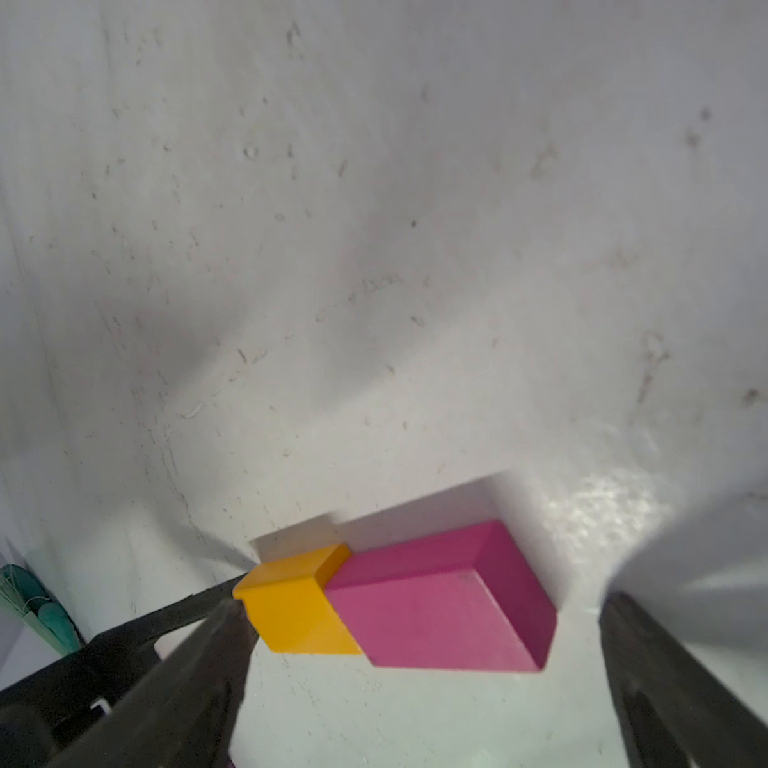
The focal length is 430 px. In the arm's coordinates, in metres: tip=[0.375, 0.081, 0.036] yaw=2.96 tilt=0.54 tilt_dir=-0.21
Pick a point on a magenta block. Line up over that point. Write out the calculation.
Magenta block: pixel (439, 601)
Going straight down, the gripper lands at: (440, 594)
Error right in the picture ≈ -0.001 m
Error up in the picture ≈ -0.002 m
Picture right, in the arm's axes = (cos(yaw), sin(yaw)) = (cos(2.96), sin(2.96)) = (-0.984, 0.181)
Picture up, in the arm's axes = (-sin(yaw), cos(yaw)) = (-0.181, -0.984)
Move = error right × picture right + error up × picture up = -0.001 × (-0.984, 0.181) + (-0.002) × (-0.181, -0.984) = (0.001, 0.002) m
Goal = tip + move = (0.375, 0.081) + (0.001, 0.002) = (0.376, 0.083) m
Distance to move = √(0.001² + 0.002²) = 0.002 m
Lined up already (within 0.02 m)? 0.002 < 0.02, so yes
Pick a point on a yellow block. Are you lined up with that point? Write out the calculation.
Yellow block: pixel (298, 625)
Going straight down, the gripper lands at: (440, 594)
Error right in the picture ≈ -0.053 m
Error up in the picture ≈ -0.046 m
Picture right, in the arm's axes = (cos(yaw), sin(yaw)) = (cos(2.96), sin(2.96)) = (-0.984, 0.181)
Picture up, in the arm's axes = (-sin(yaw), cos(yaw)) = (-0.181, -0.984)
Move = error right × picture right + error up × picture up = -0.053 × (-0.984, 0.181) + (-0.046) × (-0.181, -0.984) = (0.060, 0.036) m
Goal = tip + move = (0.375, 0.081) + (0.060, 0.036) = (0.435, 0.117) m
Distance to move = √(0.060² + 0.036²) = 0.070 m
Lined up (within 0.02 m)? 0.070 ≥ 0.02, so no
